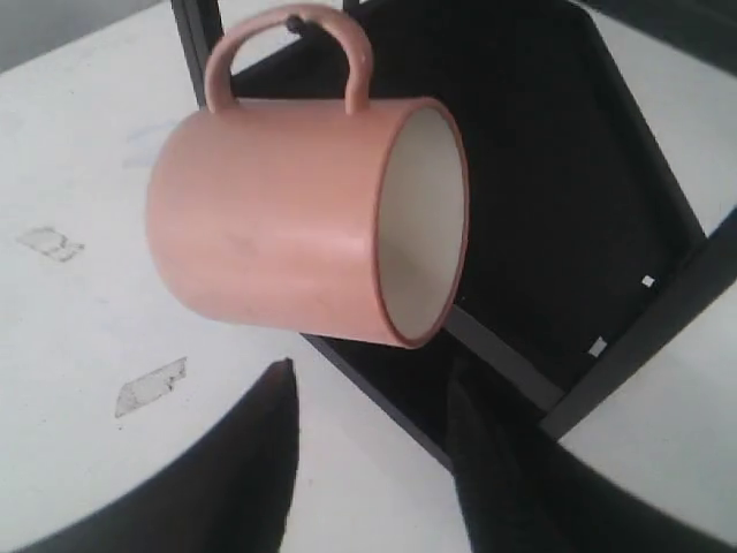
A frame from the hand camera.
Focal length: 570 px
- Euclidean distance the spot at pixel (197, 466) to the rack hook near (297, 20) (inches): 4.9
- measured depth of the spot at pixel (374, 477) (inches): 14.0
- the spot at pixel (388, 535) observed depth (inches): 13.2
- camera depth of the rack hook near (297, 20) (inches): 6.2
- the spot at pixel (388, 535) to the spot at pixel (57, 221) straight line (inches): 13.8
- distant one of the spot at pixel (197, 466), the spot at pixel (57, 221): spot at pixel (57, 221)
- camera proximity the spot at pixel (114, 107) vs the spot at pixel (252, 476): spot at pixel (252, 476)
